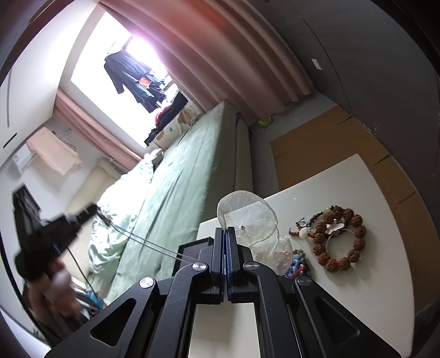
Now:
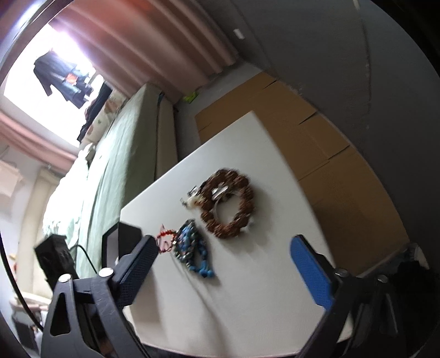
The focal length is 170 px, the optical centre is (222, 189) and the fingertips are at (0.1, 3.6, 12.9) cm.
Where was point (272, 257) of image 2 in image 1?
[372, 291]
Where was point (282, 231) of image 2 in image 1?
[384, 268]
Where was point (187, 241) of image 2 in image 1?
[295, 270]
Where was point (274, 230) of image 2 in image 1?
[376, 267]
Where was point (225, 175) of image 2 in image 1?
[344, 213]
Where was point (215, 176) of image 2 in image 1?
[331, 212]
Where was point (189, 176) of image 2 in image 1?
[292, 207]
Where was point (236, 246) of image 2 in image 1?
[341, 279]
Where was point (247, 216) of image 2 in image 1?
[358, 253]
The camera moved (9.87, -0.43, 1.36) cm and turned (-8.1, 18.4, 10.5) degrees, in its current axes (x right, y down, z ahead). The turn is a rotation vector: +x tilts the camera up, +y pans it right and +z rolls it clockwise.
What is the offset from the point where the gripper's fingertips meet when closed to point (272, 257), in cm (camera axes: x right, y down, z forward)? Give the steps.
In image 1: (372, 291)
Lens distortion: too large to triangulate
Depth by eye ≈ 17.6 cm
Right of the camera ≈ 5.6 cm
Down from the camera ≈ 7.6 cm
Offset = (right, down, depth) - fingertips = (5.6, 7.6, 17.6) - (0.1, 3.6, 12.9) = (5.5, 4.0, 4.7) cm
Would closing now pinch that exact spot? no
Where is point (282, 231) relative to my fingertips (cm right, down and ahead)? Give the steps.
In image 1: (384, 268)
Lens distortion: too large to triangulate
Depth by eye ≈ 18.0 cm
Right of the camera ≈ 6.8 cm
Down from the camera ≈ 4.7 cm
Offset = (right, down, depth) - fingertips = (6.8, 4.7, 18.0) - (0.1, 3.6, 12.9) = (6.7, 1.1, 5.1) cm
Would closing now pinch that exact spot? no
